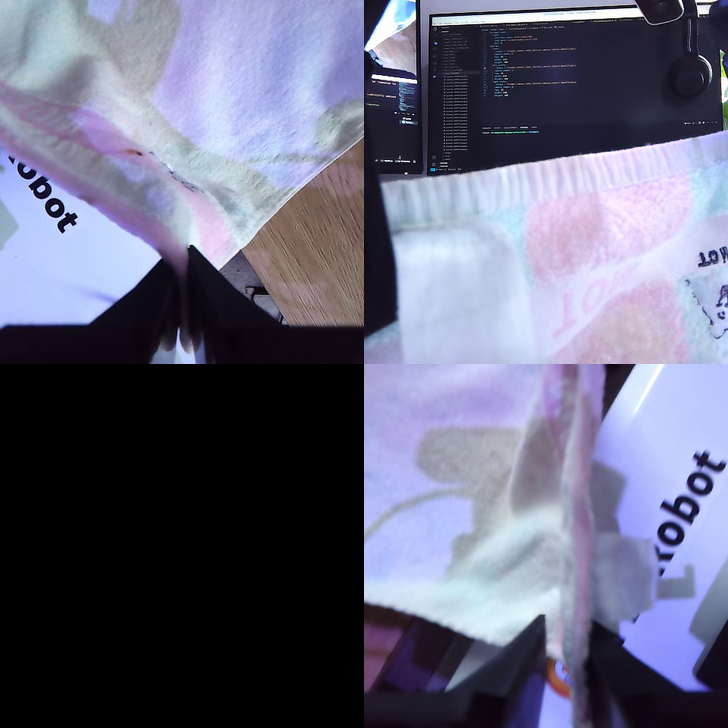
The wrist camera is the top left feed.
Could you check which is nearer to the camera, the white board located at (67,266) or pixel (272,322)? Answer: Looks like pixel (272,322).
I need to know which of pixel (332,344) and pixel (266,210) is farther from the camera. Answer: Pixel (266,210) is more distant.
From the camera's viewpoint, is pixel (149,72) closer in than pixel (60,284)? Answer: Yep.
Estimate depth: pixel (346,40). Answer: 7.5 inches from the camera.
Where along the depth axis is pixel (219,309), counting from the camera? Answer: Around 3.3 inches.
Pixel (346,40) is how far from the white board located at (67,266)? Answer: Approximately 9.4 inches.
